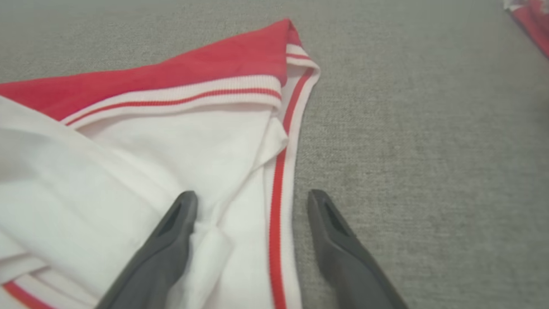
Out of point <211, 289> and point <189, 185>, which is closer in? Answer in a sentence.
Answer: Between point <211, 289> and point <189, 185>, the one more in the foreground is point <211, 289>.
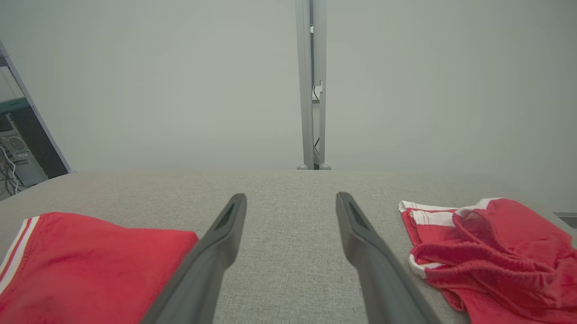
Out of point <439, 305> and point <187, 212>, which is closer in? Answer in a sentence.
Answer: Between point <439, 305> and point <187, 212>, the one more in the foreground is point <439, 305>.
